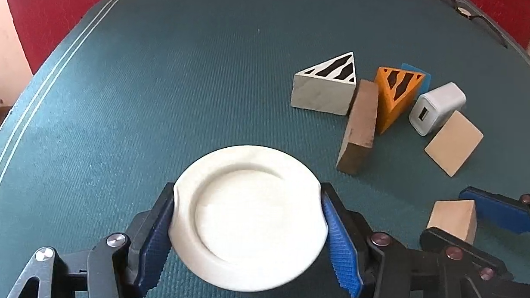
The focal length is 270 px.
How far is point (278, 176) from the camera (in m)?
0.116
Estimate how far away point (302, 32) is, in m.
0.269
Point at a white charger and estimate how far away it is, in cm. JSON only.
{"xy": [437, 108], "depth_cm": 15.1}
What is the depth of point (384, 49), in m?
0.251
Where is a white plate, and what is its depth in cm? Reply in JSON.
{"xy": [249, 220], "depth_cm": 10.3}
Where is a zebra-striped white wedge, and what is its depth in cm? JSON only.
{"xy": [325, 87], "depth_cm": 17.0}
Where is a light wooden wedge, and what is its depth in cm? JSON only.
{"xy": [454, 145], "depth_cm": 14.7}
